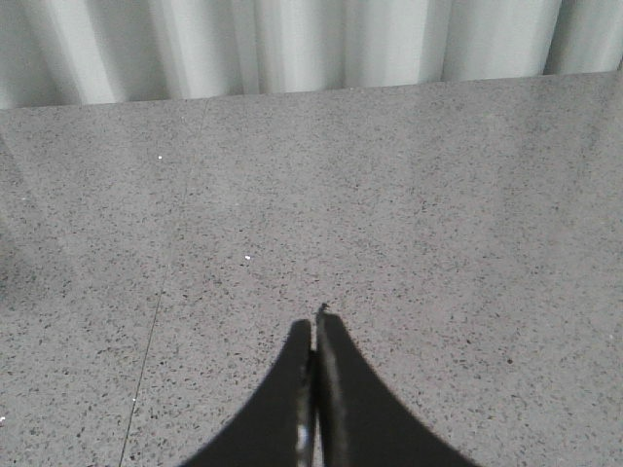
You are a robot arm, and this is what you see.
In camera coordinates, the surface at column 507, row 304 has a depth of 345 millimetres.
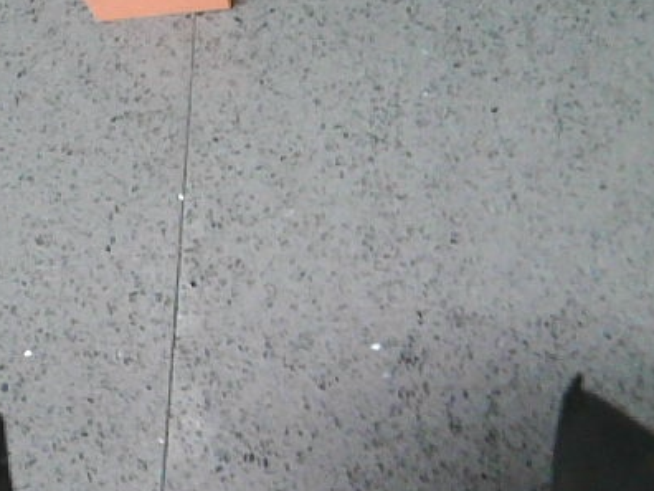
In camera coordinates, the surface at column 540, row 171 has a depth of 304 millimetres.
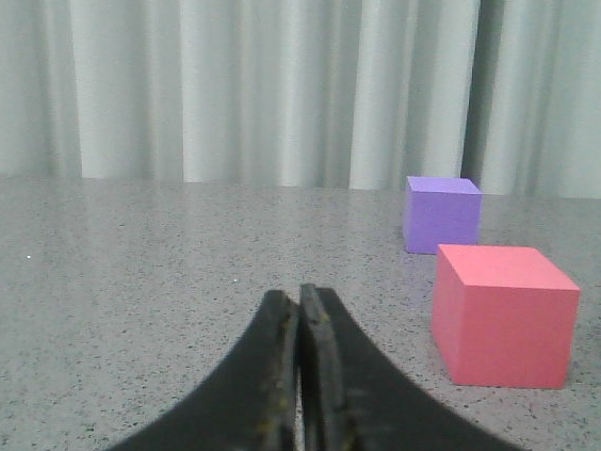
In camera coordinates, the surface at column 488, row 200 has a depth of 667 millimetres.
